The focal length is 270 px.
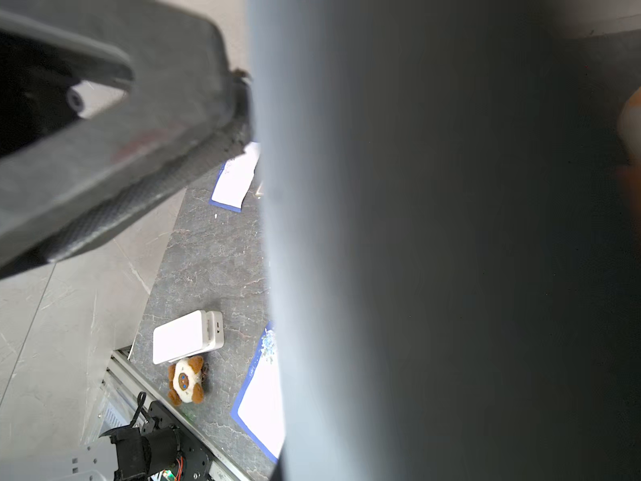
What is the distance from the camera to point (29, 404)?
1.879 feet

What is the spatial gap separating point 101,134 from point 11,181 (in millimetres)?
17

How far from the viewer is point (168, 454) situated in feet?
1.58

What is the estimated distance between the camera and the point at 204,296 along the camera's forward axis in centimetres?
58.0

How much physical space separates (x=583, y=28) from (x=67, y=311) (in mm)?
1040

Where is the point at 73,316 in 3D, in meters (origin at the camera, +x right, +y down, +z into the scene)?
(-0.561, 0.160, 0.609)

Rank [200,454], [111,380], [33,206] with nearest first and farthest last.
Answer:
[33,206] < [200,454] < [111,380]

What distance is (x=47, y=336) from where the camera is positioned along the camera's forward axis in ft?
1.90

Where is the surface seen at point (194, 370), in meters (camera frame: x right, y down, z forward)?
(-0.236, 0.227, 0.502)

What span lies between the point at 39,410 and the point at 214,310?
1.481 ft

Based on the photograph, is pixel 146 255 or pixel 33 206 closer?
pixel 33 206

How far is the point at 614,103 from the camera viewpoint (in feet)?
1.07

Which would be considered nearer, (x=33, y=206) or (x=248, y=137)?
(x=33, y=206)

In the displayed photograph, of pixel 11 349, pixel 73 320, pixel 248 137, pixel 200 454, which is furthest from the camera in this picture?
pixel 73 320

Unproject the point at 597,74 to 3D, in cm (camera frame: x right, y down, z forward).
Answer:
(35.2, -19.7, 34.3)

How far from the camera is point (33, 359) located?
56.4cm

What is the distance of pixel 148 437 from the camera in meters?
0.47

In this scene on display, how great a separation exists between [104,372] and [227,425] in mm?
436

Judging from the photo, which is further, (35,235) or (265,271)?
(265,271)

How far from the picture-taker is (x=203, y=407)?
51.1 cm

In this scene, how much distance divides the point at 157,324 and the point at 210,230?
244 millimetres

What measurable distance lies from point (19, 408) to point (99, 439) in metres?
0.34

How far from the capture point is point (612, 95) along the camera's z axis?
0.33 meters
